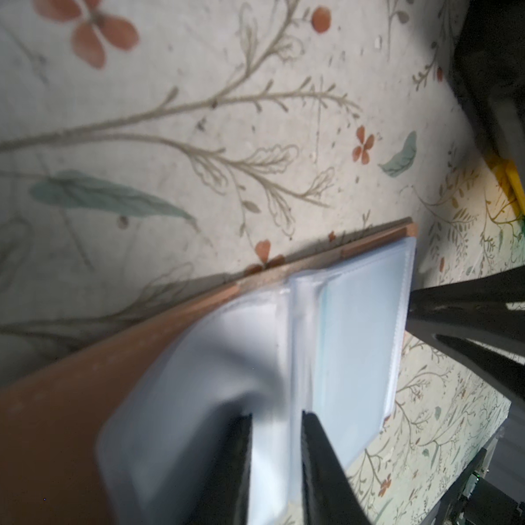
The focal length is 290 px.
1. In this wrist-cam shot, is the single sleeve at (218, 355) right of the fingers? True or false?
False
